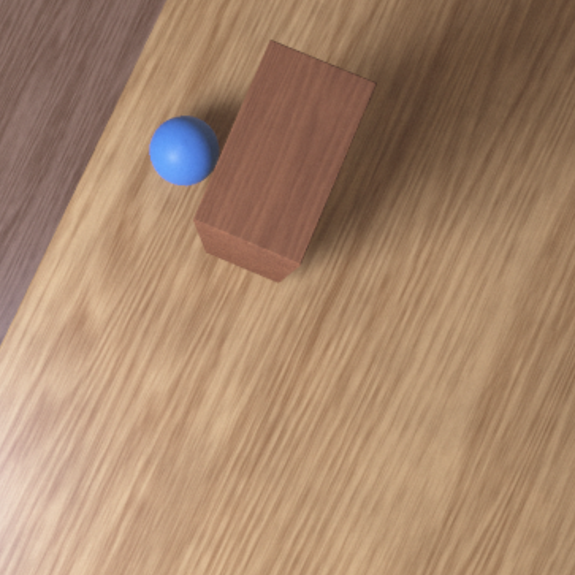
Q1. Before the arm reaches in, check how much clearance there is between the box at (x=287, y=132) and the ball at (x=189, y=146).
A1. Roughly 2 cm.

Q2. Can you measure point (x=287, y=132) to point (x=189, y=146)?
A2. Roughly 21 cm.

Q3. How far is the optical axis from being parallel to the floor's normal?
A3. Roughly 4 deg.

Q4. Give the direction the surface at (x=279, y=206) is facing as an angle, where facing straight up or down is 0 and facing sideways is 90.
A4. Roughly 0 deg.

